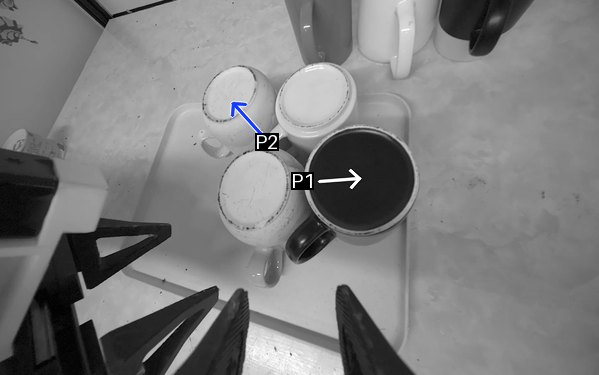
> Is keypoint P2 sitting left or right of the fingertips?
left
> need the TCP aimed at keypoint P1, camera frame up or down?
up
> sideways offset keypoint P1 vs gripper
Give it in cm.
right by 5.2 cm
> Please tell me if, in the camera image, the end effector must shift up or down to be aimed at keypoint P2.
up
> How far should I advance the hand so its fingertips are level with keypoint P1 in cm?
7.3 cm
